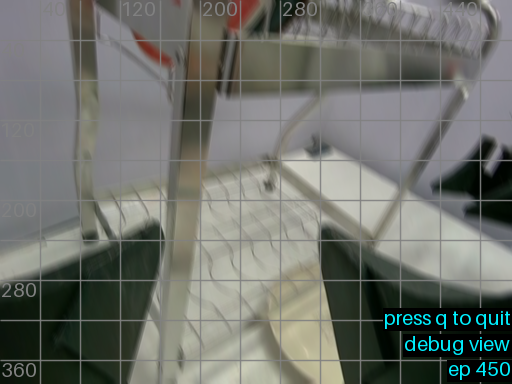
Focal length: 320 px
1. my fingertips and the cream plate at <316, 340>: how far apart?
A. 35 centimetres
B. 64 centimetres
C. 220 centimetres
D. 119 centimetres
A
